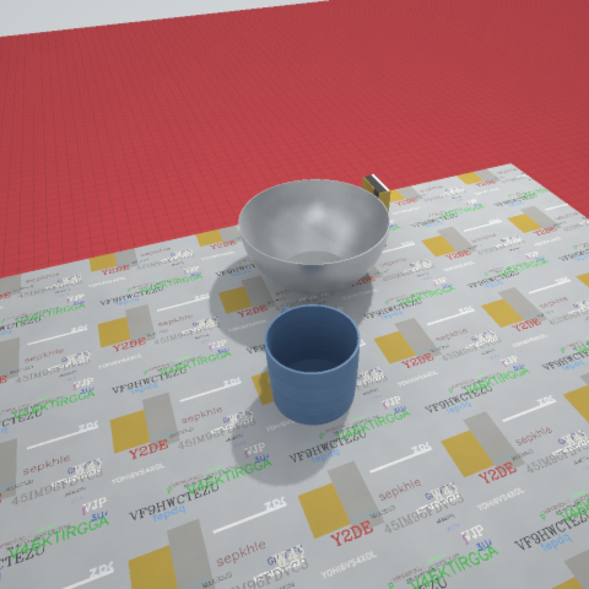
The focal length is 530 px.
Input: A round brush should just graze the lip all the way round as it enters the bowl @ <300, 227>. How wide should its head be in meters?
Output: 0.20
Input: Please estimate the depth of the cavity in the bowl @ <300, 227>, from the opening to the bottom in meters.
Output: 0.09
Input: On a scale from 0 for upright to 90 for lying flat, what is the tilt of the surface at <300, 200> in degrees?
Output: 16
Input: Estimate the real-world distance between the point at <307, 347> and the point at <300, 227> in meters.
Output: 0.24
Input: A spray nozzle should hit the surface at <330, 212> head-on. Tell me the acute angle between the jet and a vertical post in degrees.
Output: 62
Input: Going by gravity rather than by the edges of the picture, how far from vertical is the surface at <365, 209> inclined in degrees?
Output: 13
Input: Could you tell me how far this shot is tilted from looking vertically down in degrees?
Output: 48
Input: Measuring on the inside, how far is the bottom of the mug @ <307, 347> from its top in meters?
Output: 0.09
